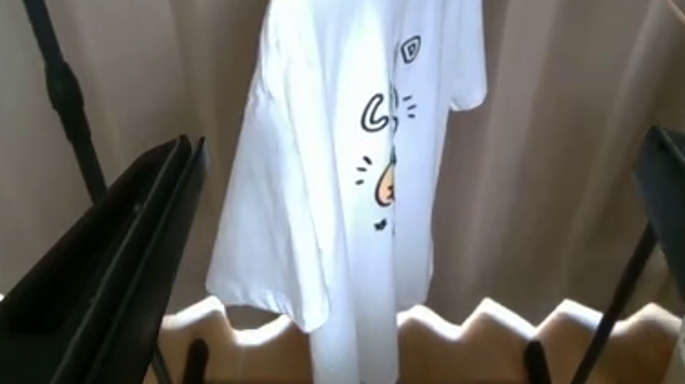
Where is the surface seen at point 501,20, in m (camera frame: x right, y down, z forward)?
(0.225, -0.241, 0.820)

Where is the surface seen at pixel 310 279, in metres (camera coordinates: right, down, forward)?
(-0.025, 0.072, 0.500)

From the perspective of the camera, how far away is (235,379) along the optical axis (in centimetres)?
132.9

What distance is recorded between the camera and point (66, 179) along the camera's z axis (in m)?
1.120

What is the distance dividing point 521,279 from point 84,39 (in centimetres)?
98.8

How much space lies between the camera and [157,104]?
3.200 feet

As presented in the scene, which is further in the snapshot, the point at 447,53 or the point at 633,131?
the point at 633,131

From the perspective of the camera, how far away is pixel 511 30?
2.739ft

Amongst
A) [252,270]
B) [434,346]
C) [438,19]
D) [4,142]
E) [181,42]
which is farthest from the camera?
[434,346]

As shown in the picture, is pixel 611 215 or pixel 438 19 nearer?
pixel 438 19

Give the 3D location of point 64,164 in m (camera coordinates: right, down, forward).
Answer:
(-0.492, -0.049, 1.093)

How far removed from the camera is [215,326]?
143.0 cm

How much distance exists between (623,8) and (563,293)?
0.780m

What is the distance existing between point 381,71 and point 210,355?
3.282 ft

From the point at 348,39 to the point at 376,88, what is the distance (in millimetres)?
76

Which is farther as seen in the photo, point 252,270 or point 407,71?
point 407,71

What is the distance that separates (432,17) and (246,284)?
366mm

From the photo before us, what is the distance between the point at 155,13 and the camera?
855 mm

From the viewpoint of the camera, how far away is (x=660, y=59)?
0.898 meters

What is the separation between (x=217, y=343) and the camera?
1.402m

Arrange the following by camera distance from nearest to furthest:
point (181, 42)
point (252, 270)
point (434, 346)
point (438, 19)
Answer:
1. point (252, 270)
2. point (438, 19)
3. point (181, 42)
4. point (434, 346)

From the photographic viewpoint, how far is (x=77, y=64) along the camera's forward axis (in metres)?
0.927

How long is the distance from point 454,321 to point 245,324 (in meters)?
0.490
